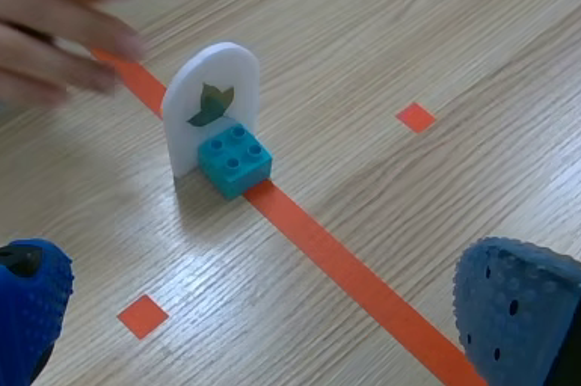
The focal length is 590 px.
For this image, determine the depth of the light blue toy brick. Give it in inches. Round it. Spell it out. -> Fourteen inches.
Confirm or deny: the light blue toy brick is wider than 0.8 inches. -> Yes.
